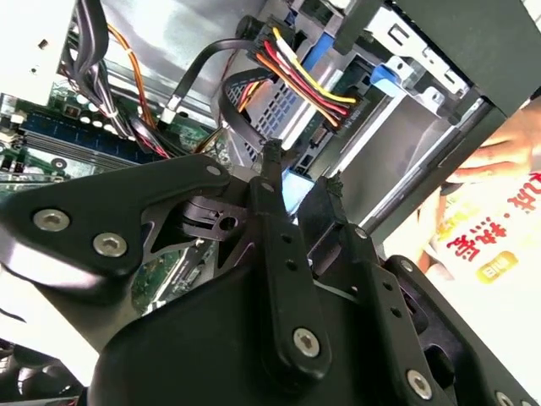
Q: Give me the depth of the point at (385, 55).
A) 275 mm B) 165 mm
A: B
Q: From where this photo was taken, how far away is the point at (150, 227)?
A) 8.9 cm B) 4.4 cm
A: A
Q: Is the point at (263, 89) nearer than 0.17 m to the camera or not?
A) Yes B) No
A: B
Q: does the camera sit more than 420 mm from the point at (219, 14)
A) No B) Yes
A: A
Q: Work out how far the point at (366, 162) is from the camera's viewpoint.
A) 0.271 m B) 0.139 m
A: A
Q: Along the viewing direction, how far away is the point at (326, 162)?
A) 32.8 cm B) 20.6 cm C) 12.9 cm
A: B
